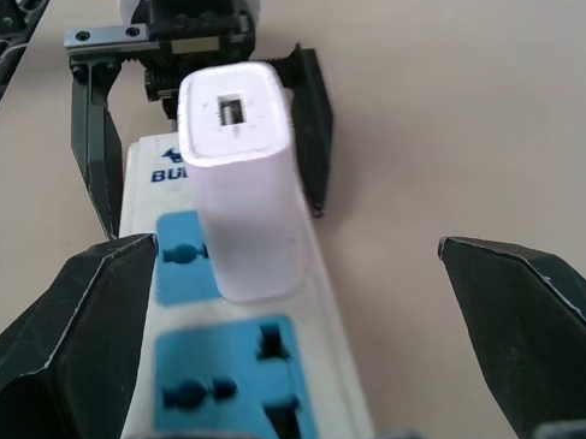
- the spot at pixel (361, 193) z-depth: 19.5 cm
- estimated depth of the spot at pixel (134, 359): 9.2 cm
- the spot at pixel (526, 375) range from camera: 7.8 cm
